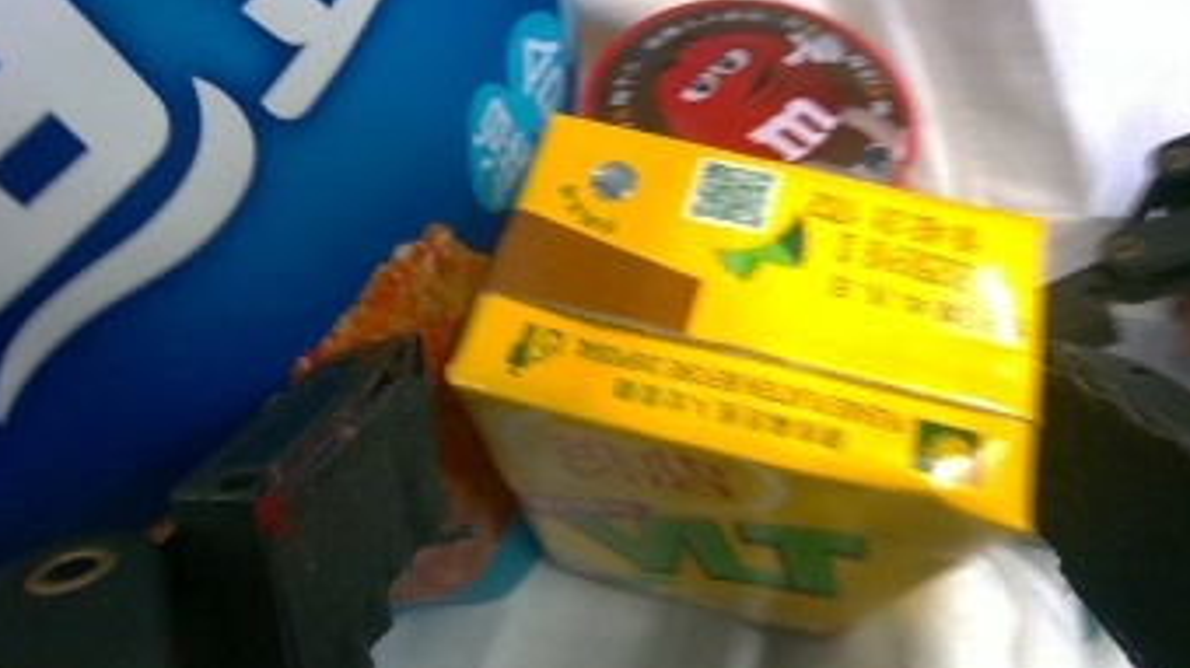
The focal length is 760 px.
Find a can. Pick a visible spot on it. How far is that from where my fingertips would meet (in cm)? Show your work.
Where the fingertips would meet: at (723, 401), depth: about 11.2 cm
Can: at (743, 82), depth: about 14.3 cm
Ahead = object depth - fingertip depth = 14.3 - 11.2 = 3.1 cm
Right of the fingertips: about 0.7 cm
Down from the fingertips: about -5.8 cm
Straight-line distance = sqrt(ahead^2 + right^2 + down^2) = sqrt(3.1^2 + 0.7^2 + (-5.8)^2) = 6.6 cm
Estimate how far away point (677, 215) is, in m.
0.091
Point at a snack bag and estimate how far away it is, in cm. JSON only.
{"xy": [127, 148], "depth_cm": 6.0}
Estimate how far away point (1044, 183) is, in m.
0.180
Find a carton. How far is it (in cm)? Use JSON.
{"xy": [754, 337], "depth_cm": 8.4}
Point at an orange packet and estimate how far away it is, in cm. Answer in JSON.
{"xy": [411, 306], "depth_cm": 9.7}
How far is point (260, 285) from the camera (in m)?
0.075
